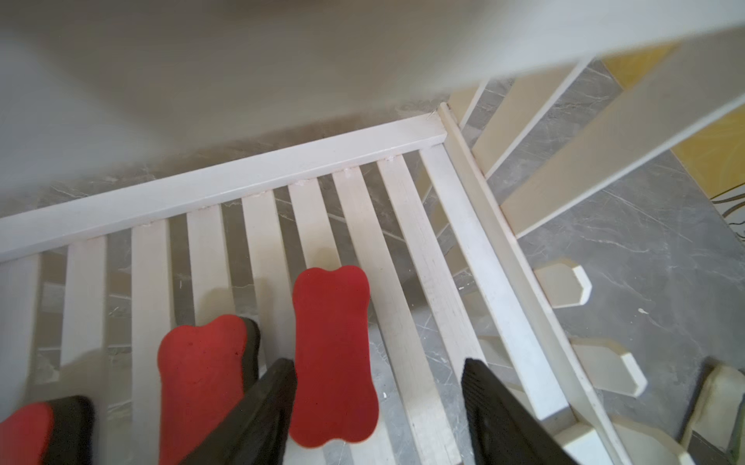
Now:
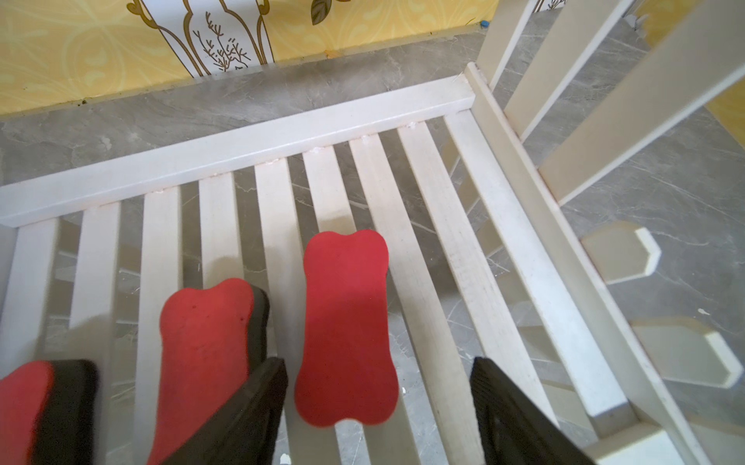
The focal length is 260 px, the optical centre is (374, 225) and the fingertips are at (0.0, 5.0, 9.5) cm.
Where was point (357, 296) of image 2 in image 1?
[342, 329]
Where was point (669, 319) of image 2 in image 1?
[598, 340]
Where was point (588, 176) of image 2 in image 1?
[542, 217]
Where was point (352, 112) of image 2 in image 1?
[334, 147]
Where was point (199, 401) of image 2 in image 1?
[200, 431]
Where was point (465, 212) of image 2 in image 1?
[437, 240]
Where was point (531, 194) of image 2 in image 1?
[494, 226]
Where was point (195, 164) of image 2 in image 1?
[183, 200]
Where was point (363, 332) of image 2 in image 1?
[347, 361]
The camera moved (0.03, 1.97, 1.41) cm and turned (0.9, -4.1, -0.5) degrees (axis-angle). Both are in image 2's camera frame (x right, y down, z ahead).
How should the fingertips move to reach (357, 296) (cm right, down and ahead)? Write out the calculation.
Match in image 1: (342, 329)
Lens distortion: small, but non-square pixels can throw off triangulation
Depth by eye ~ 11.0 cm
Right of the camera ~ -0.7 cm
Down from the camera ~ 2.8 cm
From the fingertips = (right, down, depth) - fingertips = (-0.7, 2.8, 11.0) - (0.0, 5.0, 9.5) = (-0.7, -2.2, 1.5) cm
Between the fingers? no
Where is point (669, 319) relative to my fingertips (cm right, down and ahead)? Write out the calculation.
Match in image 1: (598, 340)
Lens distortion: small
With the camera's turn undone = (598, 340) rotated by (-0.9, 4.1, 0.5) degrees = (633, 355)
Shift in x = 633 - 669 = -36 px
Pixels from centre = 633 - 374 = 259 px
Depth = (focal length * move right - pixels from centre * move ahead) / shift = (260 * 0.03 - 259 * 1.41) / (-36) = (7.8 - 365.19) / (-36) = -357.39 / (-36) = 9.9 cm
Right of the camera ~ 11.3 cm
Down from the camera ~ 3.4 cm
From the fingertips = (right, down, depth) - fingertips = (11.3, 3.4, 9.9) - (0.0, 5.0, 9.5) = (11.3, -1.6, 0.4) cm
Between the fingers? no
